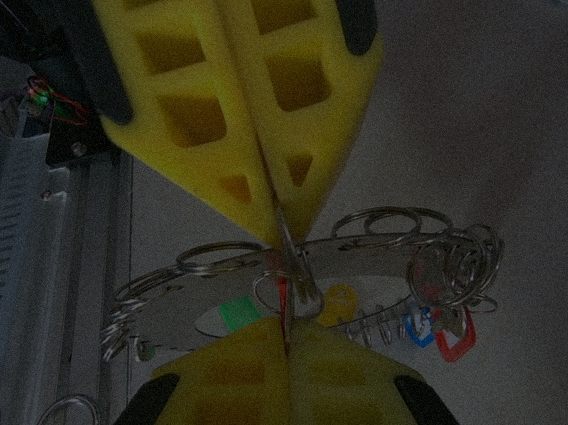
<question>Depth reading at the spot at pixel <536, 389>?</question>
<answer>0.200 m.</answer>
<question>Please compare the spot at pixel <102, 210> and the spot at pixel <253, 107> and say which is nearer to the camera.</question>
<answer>The spot at pixel <253, 107>.</answer>
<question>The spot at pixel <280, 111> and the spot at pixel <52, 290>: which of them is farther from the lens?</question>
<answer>The spot at pixel <52, 290>.</answer>
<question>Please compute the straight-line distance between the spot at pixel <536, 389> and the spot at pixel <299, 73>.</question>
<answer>0.235 m.</answer>
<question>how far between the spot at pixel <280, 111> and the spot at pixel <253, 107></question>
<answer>0.005 m.</answer>
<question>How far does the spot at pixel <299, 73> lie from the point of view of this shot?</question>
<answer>0.065 m.</answer>
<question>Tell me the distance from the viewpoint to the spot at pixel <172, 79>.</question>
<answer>0.061 m.</answer>
